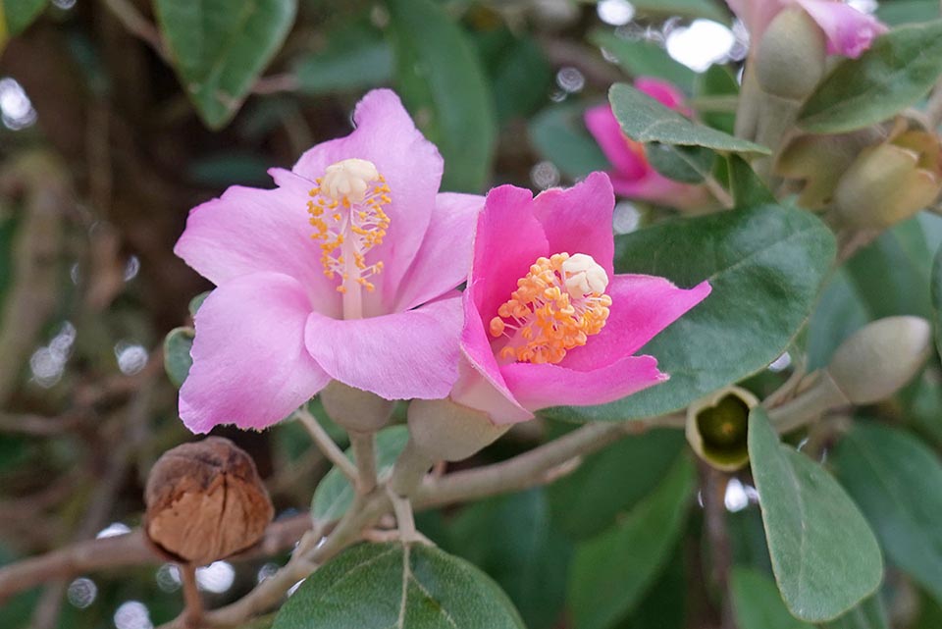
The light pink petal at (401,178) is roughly 2.3 centimetres across.
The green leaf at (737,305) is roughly 3.0 centimetres across.
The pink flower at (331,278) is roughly 5.6 centimetres across.
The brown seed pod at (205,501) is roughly 2.0 centimetres across.
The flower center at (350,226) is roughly 1.2 centimetres across.
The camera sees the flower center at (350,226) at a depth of 22.3 centimetres.
